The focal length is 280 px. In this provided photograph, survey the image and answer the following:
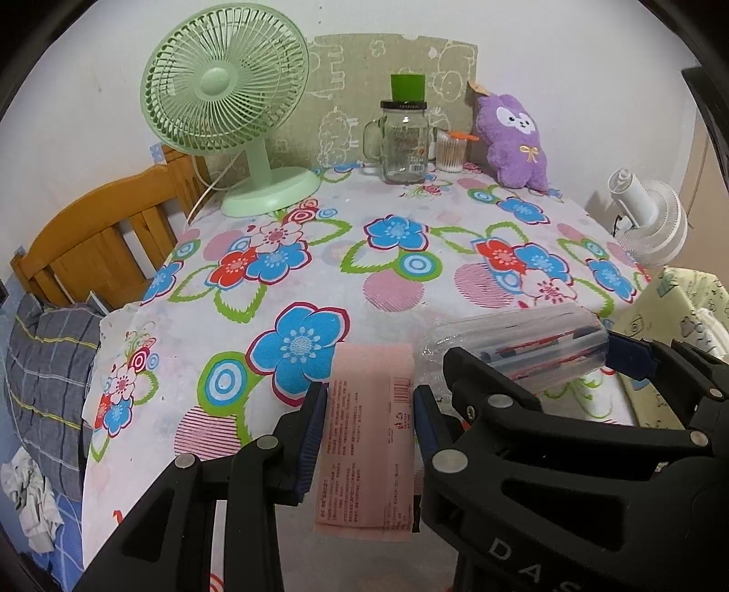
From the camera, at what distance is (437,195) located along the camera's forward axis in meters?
0.385

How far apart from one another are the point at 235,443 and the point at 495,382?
0.533 ft

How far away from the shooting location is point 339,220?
34.0 centimetres

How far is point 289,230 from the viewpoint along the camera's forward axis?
1.085 ft

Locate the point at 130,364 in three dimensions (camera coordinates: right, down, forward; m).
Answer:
(-0.232, 0.045, 0.199)

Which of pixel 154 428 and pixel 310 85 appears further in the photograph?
pixel 310 85

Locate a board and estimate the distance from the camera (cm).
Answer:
[328, 82], 37.5 cm

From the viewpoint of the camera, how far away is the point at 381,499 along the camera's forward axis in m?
0.091

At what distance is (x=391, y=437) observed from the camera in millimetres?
107

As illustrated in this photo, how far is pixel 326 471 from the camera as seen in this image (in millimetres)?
99

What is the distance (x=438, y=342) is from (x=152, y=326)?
0.280 m

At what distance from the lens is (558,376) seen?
0.373 feet

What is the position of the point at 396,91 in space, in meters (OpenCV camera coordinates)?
(0.042, -0.333, 0.312)

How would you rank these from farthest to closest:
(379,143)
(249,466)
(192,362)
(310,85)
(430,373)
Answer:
(379,143) > (310,85) > (192,362) > (430,373) > (249,466)

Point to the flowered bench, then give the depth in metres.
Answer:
(410, 219), 0.335 metres

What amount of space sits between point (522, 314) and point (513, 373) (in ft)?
0.106

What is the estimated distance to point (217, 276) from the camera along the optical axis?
0.278m

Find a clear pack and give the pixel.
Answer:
(524, 351)

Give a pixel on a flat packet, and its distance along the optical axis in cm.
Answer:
(369, 437), 10.7 cm

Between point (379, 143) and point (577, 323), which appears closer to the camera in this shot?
point (577, 323)

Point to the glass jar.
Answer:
[404, 145]
